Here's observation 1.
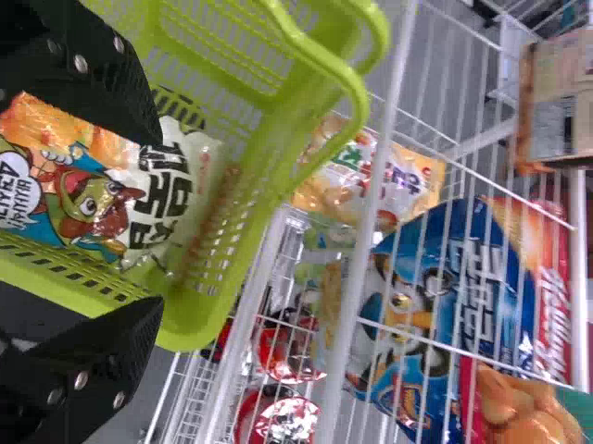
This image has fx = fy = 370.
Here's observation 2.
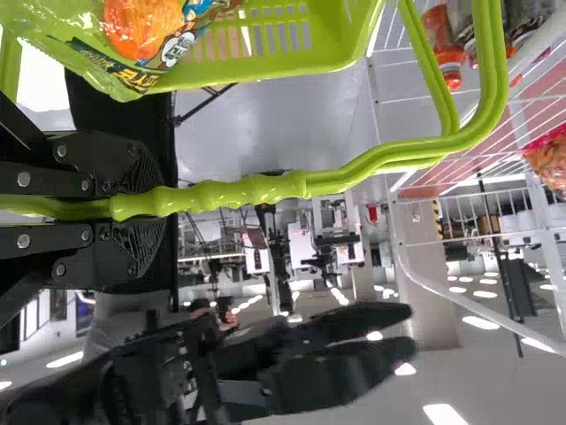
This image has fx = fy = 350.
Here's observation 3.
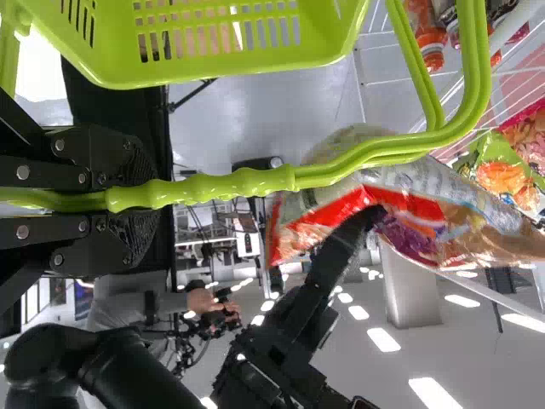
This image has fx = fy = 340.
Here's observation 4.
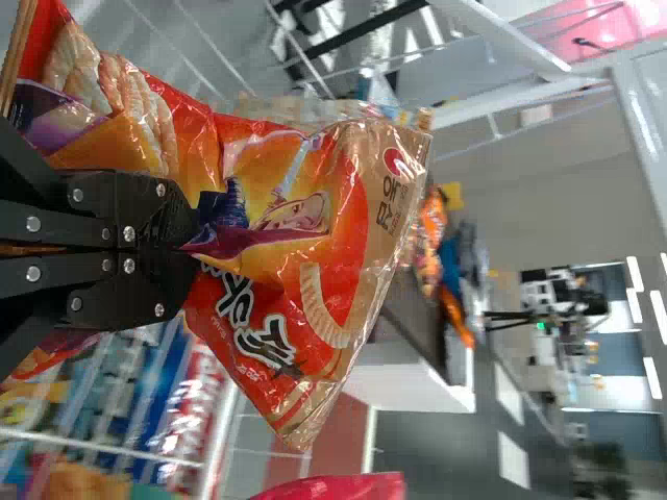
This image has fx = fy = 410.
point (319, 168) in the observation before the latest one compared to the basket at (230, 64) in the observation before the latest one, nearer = point (319, 168) in the observation before the latest one
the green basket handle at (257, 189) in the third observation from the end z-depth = 166 mm
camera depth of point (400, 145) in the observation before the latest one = 154 mm
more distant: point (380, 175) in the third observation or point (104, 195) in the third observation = point (380, 175) in the third observation
